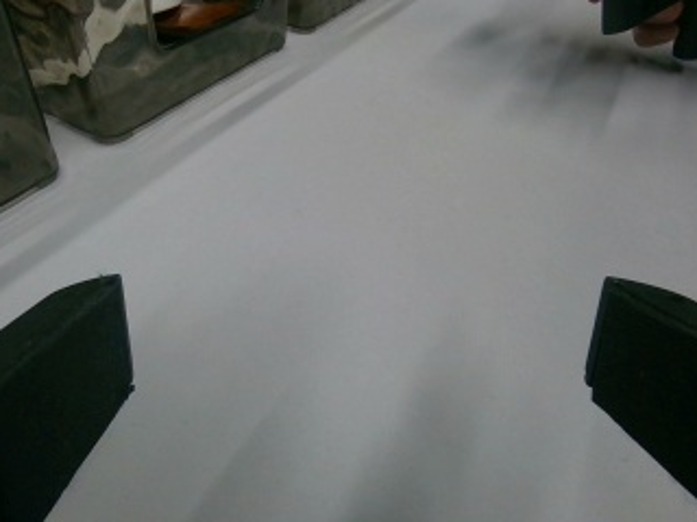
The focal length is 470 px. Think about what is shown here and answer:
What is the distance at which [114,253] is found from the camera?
170 mm

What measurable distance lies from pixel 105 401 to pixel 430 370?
0.109 meters

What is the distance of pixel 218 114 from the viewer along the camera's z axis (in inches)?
9.47

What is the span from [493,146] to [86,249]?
203 millimetres

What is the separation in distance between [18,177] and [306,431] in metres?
0.147

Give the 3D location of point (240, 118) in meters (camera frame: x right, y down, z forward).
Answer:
(-0.056, -0.074, 0.240)

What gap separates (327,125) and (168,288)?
12.8 centimetres

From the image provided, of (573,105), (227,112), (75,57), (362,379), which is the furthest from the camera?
(573,105)

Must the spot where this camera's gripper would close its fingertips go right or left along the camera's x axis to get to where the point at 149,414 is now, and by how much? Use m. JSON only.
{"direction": "left", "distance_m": 0.060}

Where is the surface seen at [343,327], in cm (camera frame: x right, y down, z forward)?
(-0.2, 2.3, 16.5)

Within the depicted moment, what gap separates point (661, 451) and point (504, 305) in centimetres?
10.7

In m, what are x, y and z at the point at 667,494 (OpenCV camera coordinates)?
(0.092, 0.068, 0.143)

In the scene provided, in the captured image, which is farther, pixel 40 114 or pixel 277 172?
pixel 277 172

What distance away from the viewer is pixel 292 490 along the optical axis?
0.127 metres

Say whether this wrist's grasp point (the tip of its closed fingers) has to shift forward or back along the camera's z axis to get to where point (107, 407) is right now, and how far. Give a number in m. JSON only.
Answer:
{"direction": "back", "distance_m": 0.041}

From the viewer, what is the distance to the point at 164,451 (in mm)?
127

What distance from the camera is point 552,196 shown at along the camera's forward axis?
23.4 cm

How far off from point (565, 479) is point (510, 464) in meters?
0.016

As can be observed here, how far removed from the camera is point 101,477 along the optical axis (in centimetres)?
12.0

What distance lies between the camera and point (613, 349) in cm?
8.4

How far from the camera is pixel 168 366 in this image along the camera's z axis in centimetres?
14.4

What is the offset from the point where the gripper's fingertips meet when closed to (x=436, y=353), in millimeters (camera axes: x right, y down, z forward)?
(28, 24, 50)

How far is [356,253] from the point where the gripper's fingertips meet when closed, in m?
0.076

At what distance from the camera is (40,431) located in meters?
0.058

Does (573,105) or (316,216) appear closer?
(316,216)

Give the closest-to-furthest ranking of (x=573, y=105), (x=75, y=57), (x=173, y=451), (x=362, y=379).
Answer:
(x=173, y=451)
(x=362, y=379)
(x=75, y=57)
(x=573, y=105)

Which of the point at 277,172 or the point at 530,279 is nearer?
the point at 530,279
